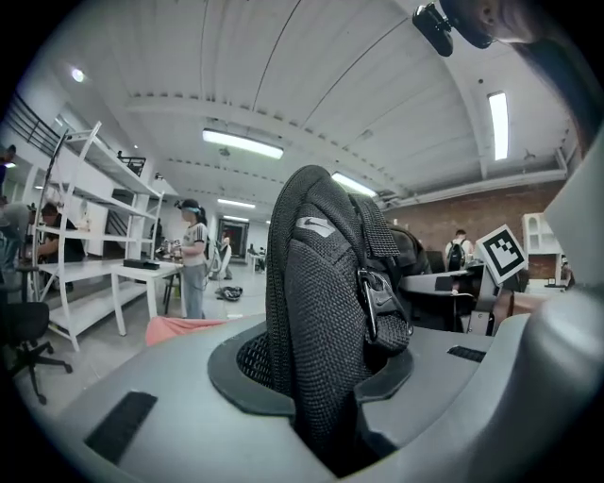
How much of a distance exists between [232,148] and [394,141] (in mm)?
2866

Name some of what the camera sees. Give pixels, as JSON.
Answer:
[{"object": "small pale swoosh-shaped logo", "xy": [315, 226]}, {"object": "backpack", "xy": [321, 310]}]

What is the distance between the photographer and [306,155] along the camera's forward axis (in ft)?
8.187

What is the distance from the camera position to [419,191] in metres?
3.108

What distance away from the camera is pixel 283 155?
2.539 meters

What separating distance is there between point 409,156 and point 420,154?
0.675ft

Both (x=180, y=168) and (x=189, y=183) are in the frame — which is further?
(x=189, y=183)

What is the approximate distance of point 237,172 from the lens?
3.191 m

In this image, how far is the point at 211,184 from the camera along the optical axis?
12.484ft

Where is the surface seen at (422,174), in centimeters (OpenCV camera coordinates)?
(251.0, -141.3, 239.6)

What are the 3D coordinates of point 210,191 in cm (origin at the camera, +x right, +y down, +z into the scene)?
(-327.3, -173.4, 430.3)

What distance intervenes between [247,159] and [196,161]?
131.0 cm

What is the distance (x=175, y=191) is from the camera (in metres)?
4.032

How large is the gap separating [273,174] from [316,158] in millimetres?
1248

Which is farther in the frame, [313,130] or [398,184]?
[398,184]

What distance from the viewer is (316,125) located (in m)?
1.753

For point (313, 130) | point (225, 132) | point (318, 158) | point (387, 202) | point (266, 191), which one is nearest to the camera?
point (225, 132)

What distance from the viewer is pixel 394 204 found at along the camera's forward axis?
3411mm
